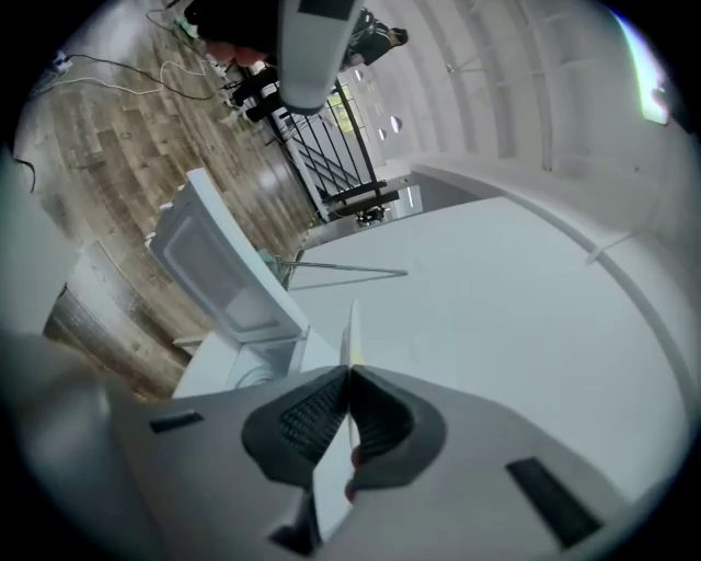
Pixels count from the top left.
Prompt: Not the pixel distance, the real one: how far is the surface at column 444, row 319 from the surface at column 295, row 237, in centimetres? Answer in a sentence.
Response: A straight line from the surface at column 444, row 319 to the surface at column 295, row 237 would be 170.1 cm long.

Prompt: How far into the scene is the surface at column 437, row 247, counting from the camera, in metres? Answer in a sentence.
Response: The surface at column 437, row 247 is at a depth of 0.923 m.

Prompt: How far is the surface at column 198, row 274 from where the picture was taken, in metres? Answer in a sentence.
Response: The depth of the surface at column 198, row 274 is 0.267 m.

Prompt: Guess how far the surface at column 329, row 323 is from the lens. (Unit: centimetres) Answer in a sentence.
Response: The camera sees the surface at column 329, row 323 at a depth of 78.0 cm.

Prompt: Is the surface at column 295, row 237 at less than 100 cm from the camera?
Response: No

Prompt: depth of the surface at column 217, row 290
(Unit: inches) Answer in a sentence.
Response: The estimated depth of the surface at column 217, row 290 from the camera is 11.4 in.

